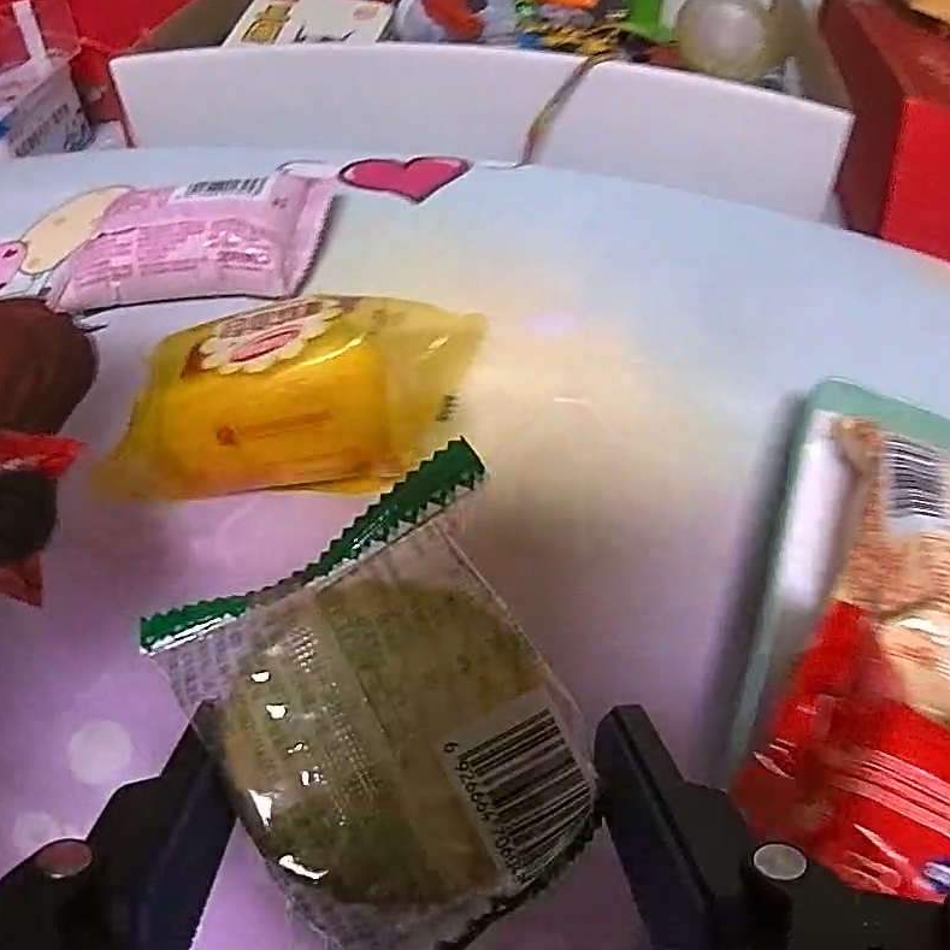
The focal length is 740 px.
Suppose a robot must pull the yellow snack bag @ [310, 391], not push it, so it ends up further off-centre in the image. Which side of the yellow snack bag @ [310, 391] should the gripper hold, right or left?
left

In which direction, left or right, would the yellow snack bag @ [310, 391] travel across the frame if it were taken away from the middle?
left

